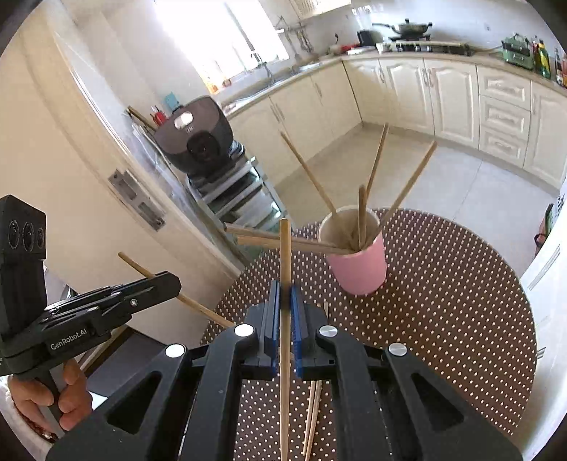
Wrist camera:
<question>Which lies at the greater depth: pixel [468, 222] or pixel [247, 130]?</question>
<answer>pixel [247, 130]</answer>
<question>Range to pixel [148, 142]?</question>
<answer>38.5 inches</answer>
<question>How distant is pixel [247, 130] from pixel [375, 101]?</question>
<answer>46.7 inches</answer>
<question>closer to camera: pixel [342, 138] or pixel [375, 101]?</question>
<answer>pixel [375, 101]</answer>
<question>Which lies at a shorter distance from the camera: pixel [222, 129] or pixel [123, 153]?</question>
<answer>pixel [123, 153]</answer>
<question>Measure how far pixel [342, 138] and pixel [468, 222] are from each other.</question>
<answer>54.2 inches</answer>
<question>Calculate the distance from pixel [222, 129] to pixel [123, 153].</question>
<answer>20.7 inches</answer>
